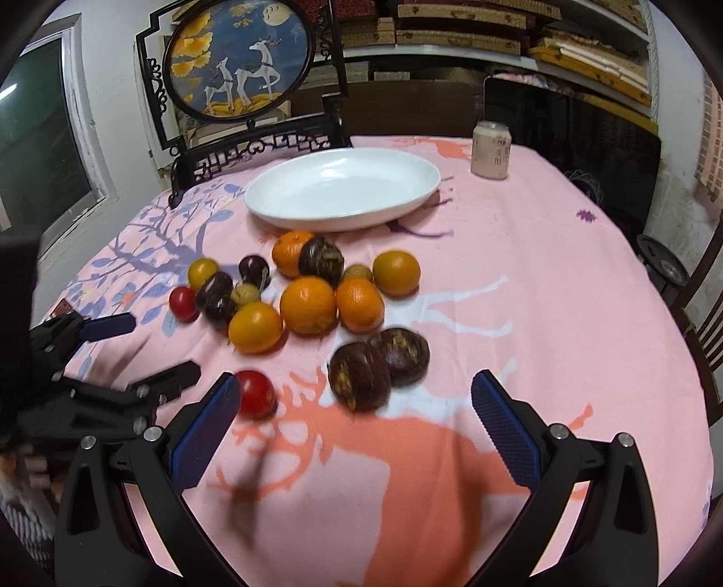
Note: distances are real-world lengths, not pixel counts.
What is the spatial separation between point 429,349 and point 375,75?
127.4 cm

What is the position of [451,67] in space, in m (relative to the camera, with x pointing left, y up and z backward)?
(-0.405, 0.982, -0.851)

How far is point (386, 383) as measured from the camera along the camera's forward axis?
5.68 inches

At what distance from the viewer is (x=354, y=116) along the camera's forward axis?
104.9cm

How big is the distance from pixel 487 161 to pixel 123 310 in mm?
545

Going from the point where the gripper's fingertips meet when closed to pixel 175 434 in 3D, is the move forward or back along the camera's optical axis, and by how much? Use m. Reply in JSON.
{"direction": "back", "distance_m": 0.066}

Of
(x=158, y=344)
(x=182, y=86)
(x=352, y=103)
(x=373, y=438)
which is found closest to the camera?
(x=373, y=438)

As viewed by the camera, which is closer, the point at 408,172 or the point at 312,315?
the point at 312,315

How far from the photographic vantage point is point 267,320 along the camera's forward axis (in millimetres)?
180

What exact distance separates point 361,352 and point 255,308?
8.4 centimetres

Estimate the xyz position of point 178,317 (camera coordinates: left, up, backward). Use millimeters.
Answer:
(160, -20, -211)

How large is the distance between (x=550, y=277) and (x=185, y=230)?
467 mm

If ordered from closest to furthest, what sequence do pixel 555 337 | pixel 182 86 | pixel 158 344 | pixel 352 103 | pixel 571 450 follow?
pixel 571 450, pixel 555 337, pixel 158 344, pixel 182 86, pixel 352 103

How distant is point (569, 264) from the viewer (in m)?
0.22

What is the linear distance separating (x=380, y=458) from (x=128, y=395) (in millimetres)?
136

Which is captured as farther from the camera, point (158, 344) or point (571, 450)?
point (158, 344)

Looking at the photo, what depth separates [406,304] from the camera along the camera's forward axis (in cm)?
21.3

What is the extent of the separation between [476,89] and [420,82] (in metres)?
0.24

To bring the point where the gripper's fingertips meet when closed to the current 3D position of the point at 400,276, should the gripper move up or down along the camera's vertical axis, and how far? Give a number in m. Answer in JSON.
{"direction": "up", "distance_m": 0.050}

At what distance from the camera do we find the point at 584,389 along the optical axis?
135 millimetres

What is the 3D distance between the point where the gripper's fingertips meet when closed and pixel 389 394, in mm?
43

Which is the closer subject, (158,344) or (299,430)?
(299,430)

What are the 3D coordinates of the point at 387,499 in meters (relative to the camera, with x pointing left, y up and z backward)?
(-0.015, -0.104, -0.113)

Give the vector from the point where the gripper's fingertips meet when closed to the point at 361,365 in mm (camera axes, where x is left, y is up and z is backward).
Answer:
(-1, 0, -13)

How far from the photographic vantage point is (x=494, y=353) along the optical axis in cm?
17.0

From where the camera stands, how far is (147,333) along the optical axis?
21.3cm

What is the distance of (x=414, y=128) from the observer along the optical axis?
3.344 ft
